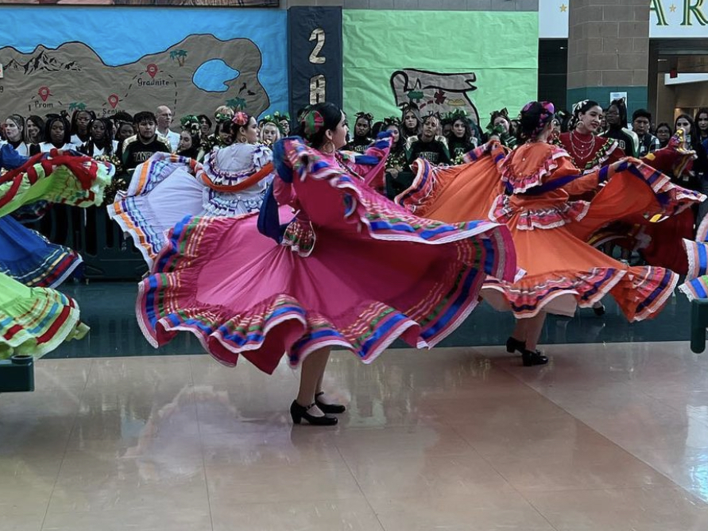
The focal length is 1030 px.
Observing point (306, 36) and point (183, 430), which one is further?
point (306, 36)

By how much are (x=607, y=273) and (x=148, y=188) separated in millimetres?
3717

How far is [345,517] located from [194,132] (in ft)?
23.0

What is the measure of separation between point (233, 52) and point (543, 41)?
21.3ft

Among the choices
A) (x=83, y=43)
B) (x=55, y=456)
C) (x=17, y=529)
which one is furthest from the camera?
(x=83, y=43)

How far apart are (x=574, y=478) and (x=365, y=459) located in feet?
2.88

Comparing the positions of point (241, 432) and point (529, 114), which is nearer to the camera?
point (241, 432)

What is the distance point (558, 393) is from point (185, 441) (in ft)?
6.73

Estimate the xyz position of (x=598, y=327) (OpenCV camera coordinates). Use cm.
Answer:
(176, 44, 743)

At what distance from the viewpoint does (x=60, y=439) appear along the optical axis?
4665mm

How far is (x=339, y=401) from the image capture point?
537 centimetres

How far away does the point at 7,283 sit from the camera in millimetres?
4859

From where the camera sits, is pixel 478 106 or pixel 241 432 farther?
pixel 478 106

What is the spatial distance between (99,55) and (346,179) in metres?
10.3

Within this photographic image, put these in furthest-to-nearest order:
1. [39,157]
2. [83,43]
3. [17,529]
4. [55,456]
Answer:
[83,43], [39,157], [55,456], [17,529]

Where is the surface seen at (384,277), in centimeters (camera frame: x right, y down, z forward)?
(14, 5, 483)

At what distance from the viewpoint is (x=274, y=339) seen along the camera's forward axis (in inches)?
179

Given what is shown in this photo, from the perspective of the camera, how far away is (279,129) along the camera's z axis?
362 inches

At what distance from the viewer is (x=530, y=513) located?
3754 millimetres

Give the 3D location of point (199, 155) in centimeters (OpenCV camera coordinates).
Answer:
(-144, -103, 955)

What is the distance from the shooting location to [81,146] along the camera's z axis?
1026 centimetres

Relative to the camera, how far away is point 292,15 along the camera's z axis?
46.1 feet

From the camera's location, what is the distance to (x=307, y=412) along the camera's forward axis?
16.1 feet
